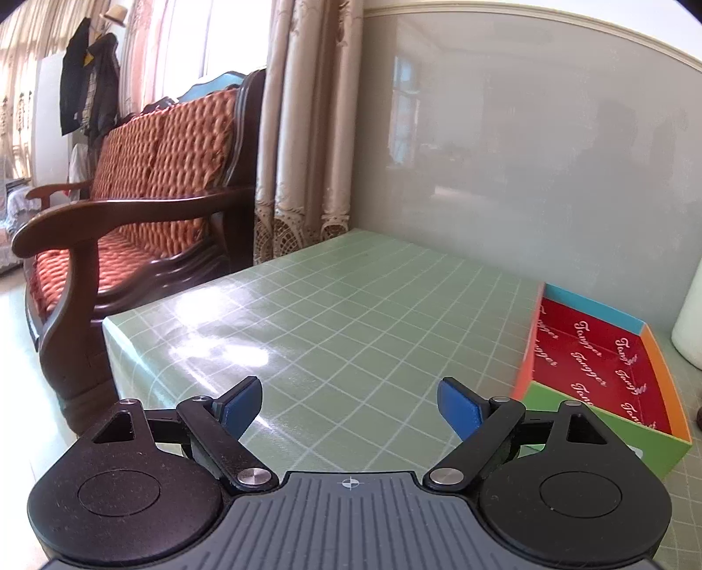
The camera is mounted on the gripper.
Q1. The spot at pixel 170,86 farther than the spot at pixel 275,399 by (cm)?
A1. 96.0

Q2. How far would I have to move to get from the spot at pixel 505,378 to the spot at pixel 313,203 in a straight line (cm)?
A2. 54.7

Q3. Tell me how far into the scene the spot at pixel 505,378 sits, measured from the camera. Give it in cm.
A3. 28.8

